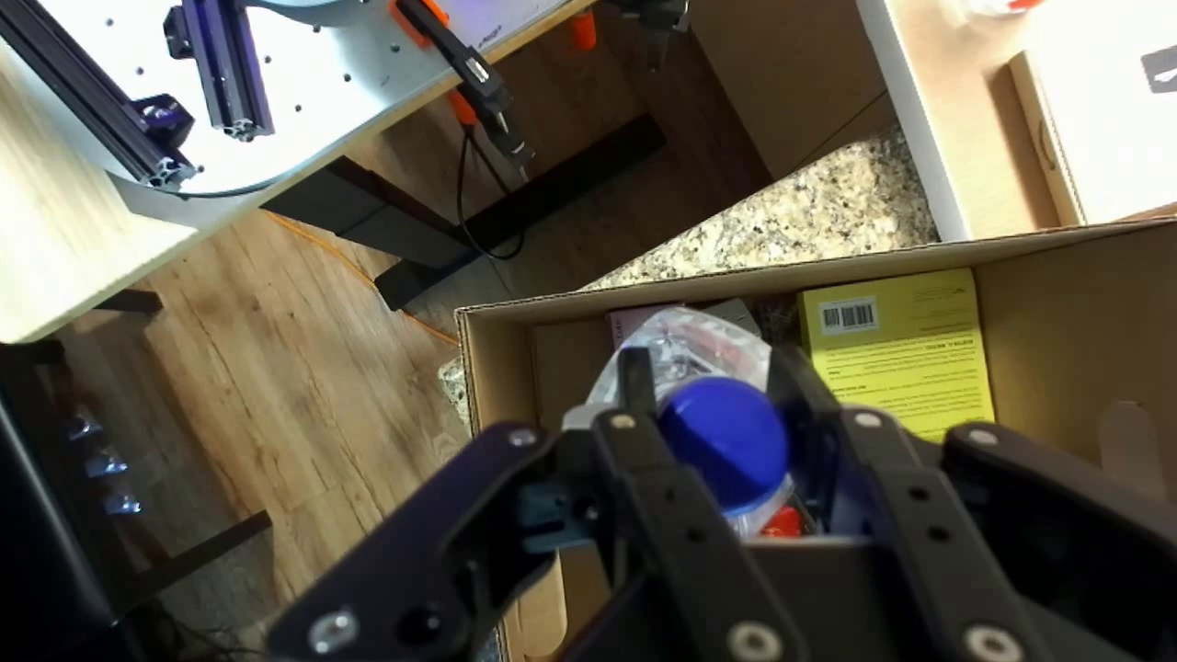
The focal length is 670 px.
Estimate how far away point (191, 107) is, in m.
0.470
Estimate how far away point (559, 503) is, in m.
0.118
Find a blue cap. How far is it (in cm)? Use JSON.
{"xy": [721, 424], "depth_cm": 14.5}
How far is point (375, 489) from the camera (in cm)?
149.0
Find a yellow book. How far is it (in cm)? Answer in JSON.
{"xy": [893, 329], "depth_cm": 55.6}
